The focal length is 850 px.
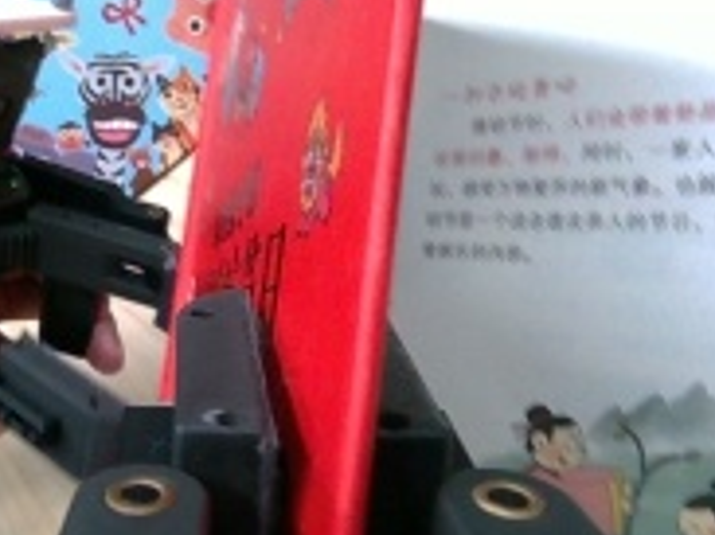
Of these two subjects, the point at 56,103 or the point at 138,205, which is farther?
the point at 56,103

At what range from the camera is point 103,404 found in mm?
179

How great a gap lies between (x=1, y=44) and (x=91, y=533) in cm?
21.0

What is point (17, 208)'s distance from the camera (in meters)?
0.243

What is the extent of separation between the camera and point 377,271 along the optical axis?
7.3 cm

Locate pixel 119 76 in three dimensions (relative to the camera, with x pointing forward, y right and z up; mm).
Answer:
(466, -134, 108)

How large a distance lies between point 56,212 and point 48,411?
87 millimetres

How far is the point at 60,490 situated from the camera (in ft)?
1.074

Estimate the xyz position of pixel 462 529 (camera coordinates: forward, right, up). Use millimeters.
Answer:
(67, 8, -20)

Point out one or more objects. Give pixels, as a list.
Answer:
- printed inner page [697, 220]
- red cover [322, 181]

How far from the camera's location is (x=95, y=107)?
0.462m

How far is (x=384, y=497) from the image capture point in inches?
3.02

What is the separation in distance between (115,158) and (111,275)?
0.240 meters

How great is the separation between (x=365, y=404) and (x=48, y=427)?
133mm

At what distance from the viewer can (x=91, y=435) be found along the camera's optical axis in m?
0.178

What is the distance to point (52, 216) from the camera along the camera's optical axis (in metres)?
0.246
